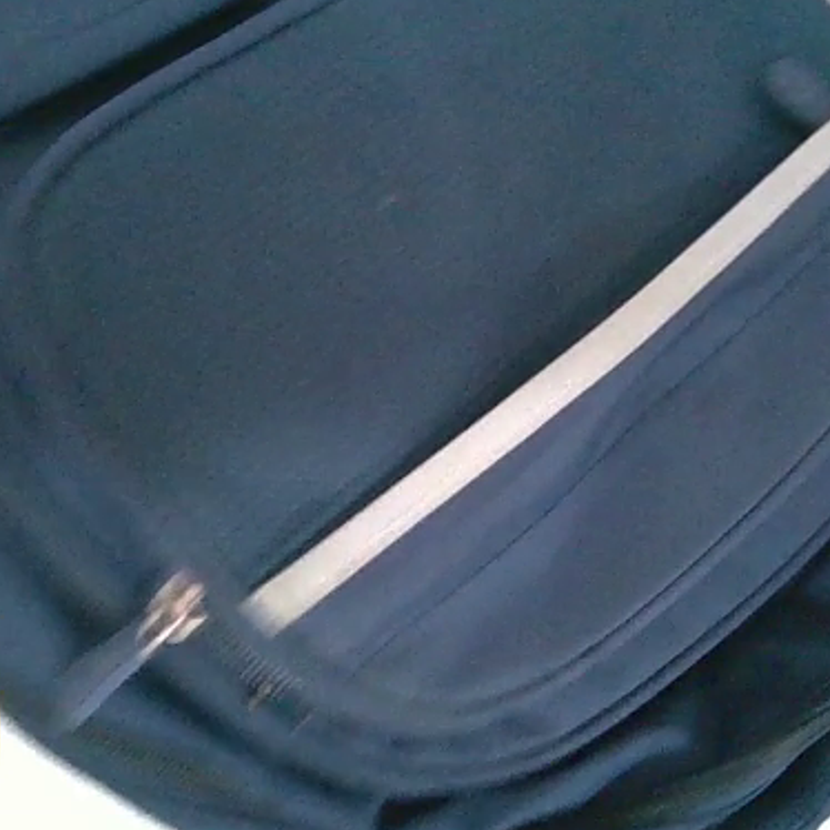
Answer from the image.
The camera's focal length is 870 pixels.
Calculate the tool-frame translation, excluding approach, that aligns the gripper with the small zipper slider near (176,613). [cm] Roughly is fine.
5 centimeters left and 4 centimeters down.
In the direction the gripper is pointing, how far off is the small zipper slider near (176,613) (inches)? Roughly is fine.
3 inches.
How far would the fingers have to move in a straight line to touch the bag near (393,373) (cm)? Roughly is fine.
10 centimeters.
